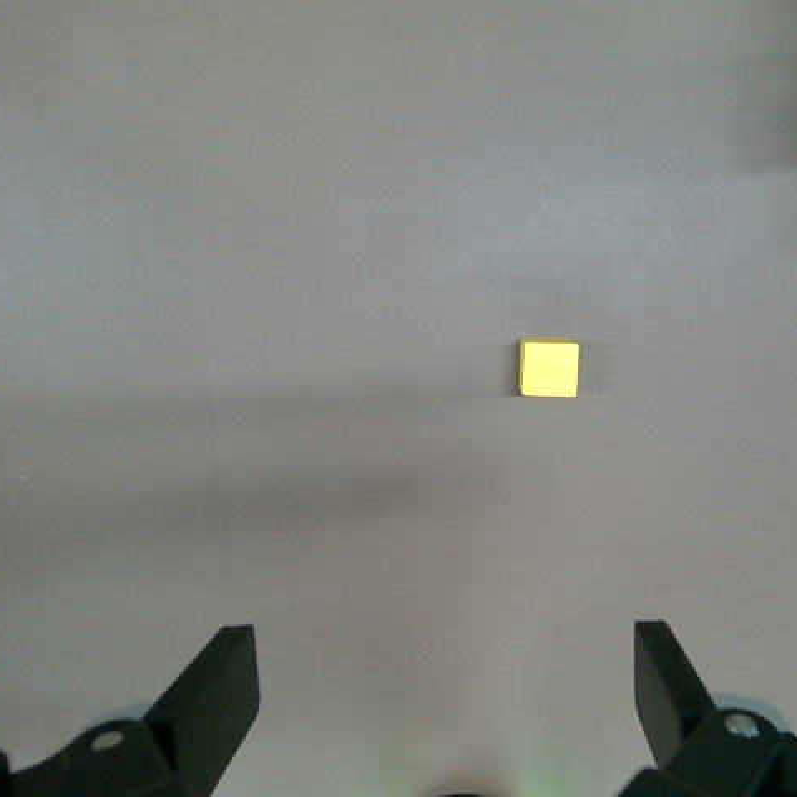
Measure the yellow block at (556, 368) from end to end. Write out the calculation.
Real size ≈ 5.3 cm
Opposite edges: (520, 368), (578, 368)
Apparent size = 578 − 520 = 58 px
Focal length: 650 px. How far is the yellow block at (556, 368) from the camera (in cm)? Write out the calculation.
Distance from the camera = focal length × real size ÷ apparent size = 650 × 5.3 ÷ 58 = 59.4 cm
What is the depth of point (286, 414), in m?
0.64
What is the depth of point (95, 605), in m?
0.68
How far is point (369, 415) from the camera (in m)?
0.64
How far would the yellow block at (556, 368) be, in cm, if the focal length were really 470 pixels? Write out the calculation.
Distance from the camera = focal length × real size ÷ apparent size = 470 × 5.3 ÷ 58 = 42.9 cm
